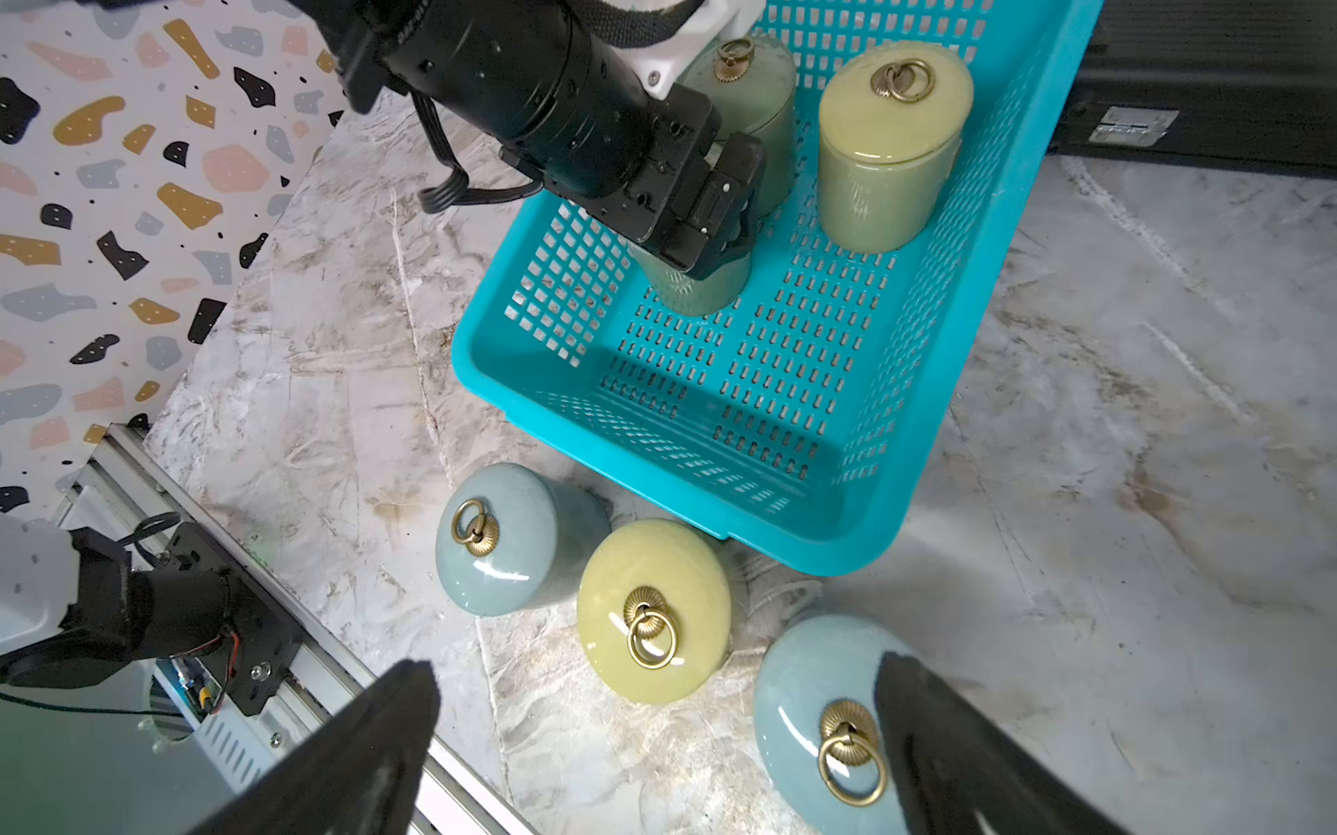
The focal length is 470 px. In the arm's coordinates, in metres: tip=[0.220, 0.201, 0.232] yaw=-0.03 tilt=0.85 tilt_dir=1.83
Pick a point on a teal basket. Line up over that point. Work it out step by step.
Teal basket: at (763, 412)
Where the gripper would land: (769, 623)
Error right in the picture ≈ 0.004 m
Error up in the picture ≈ 0.127 m
Picture right, in the arm's axes = (cos(yaw), sin(yaw)) = (cos(-0.03), sin(-0.03)) = (1.000, -0.030)
Picture up, in the arm's axes = (-sin(yaw), cos(yaw)) = (0.030, 1.000)
Move = error right × picture right + error up × picture up = 0.004 × (1.000, -0.030) + 0.127 × (0.030, 1.000) = (0.008, 0.127) m
Target = tip + move = (0.220, 0.201) + (0.008, 0.127) = (0.228, 0.328) m
Distance to move = √(0.008² + 0.127²) = 0.127 m
Lined up before moving (within 0.02 m)? 0.127 ≥ 0.02, so no
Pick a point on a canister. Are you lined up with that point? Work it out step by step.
Canister: at (893, 111)
Where the gripper would land: (769, 623)
Error right in the picture ≈ 0.092 m
Error up in the picture ≈ 0.245 m
Picture right, in the arm's axes = (cos(yaw), sin(yaw)) = (cos(-0.03), sin(-0.03)) = (1.000, -0.030)
Picture up, in the arm's axes = (-sin(yaw), cos(yaw)) = (0.030, 1.000)
Move = error right × picture right + error up × picture up = 0.092 × (1.000, -0.030) + 0.245 × (0.030, 1.000) = (0.099, 0.242) m
Target = tip + move = (0.220, 0.201) + (0.099, 0.242) = (0.319, 0.443) m
Distance to move = √(0.099² + 0.242²) = 0.261 m
Lined up (within 0.02 m)? 0.261 ≥ 0.02, so no
